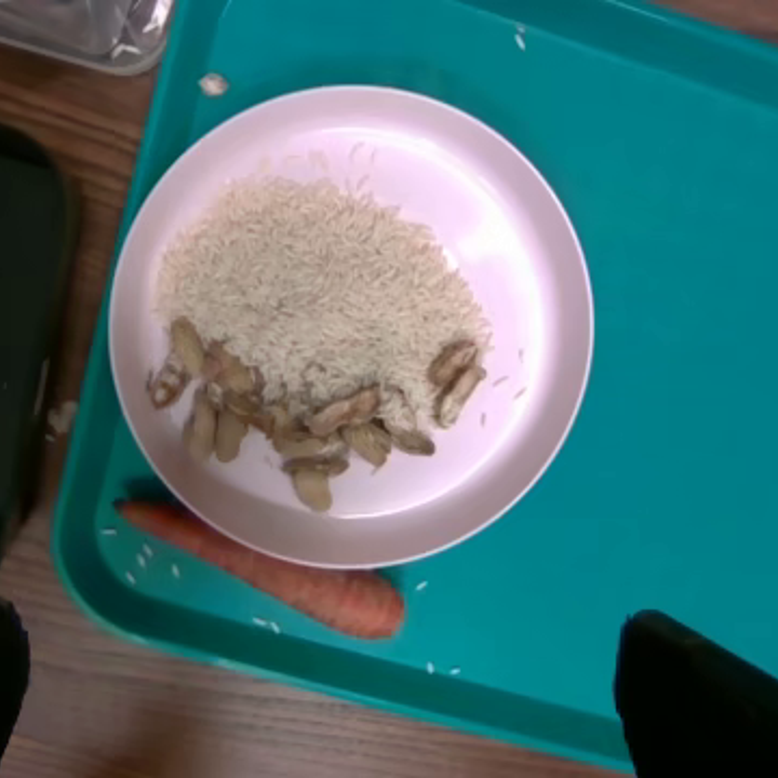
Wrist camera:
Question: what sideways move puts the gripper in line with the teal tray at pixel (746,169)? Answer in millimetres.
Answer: right by 169 millimetres

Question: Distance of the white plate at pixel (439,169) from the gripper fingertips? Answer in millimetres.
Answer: 220 millimetres

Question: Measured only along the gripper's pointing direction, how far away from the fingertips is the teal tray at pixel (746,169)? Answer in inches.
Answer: 8.6 inches

